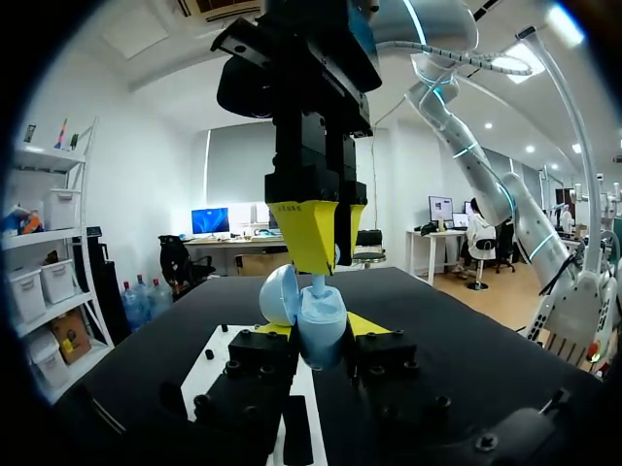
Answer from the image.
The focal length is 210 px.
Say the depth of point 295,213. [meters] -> 0.081 meters.
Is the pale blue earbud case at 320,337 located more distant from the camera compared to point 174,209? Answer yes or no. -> no
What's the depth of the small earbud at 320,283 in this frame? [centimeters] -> Somewhere near 10.6 centimeters.
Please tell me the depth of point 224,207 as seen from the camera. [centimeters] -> Roughly 287.2 centimeters.
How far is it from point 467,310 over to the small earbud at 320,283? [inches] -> It's about 15.1 inches.
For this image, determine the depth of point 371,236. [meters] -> Roughly 2.080 meters from the viewpoint.
